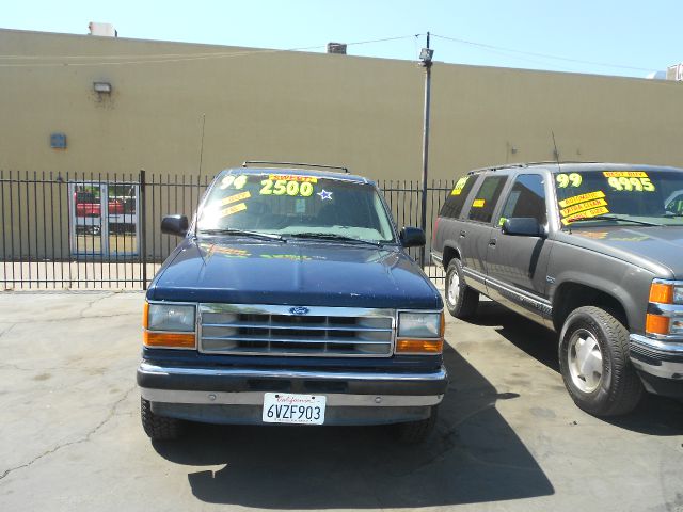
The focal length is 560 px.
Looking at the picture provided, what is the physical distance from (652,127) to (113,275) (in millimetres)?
15897

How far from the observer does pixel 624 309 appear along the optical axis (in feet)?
13.0

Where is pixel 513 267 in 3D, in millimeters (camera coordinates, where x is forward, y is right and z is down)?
(5594, 1717, 112)

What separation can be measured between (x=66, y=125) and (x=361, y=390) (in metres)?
14.2

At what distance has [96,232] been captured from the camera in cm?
1475

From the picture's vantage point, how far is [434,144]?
52.5 ft

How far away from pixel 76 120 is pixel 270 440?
43.9ft

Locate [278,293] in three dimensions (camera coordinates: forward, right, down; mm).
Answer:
(3098, -350, 209)

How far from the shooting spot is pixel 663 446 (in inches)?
152

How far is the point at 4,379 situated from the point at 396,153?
40.8 feet

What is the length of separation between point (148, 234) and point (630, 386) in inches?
537

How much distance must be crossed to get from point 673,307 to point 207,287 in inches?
115

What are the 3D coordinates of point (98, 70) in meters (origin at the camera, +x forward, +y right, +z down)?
(14.52, -6.28, -4.79)

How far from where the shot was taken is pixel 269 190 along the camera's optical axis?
15.5ft

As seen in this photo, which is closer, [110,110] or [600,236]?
[600,236]

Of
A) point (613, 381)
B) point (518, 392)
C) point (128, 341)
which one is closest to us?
point (613, 381)

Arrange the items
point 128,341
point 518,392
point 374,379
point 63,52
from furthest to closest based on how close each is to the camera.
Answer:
point 63,52 → point 128,341 → point 518,392 → point 374,379

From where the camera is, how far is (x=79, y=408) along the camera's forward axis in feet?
14.4

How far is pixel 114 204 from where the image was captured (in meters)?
14.9

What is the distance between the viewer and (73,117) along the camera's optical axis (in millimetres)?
14531

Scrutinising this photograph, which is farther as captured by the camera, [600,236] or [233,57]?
[233,57]

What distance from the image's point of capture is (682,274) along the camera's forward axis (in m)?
3.62

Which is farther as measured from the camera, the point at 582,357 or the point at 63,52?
the point at 63,52
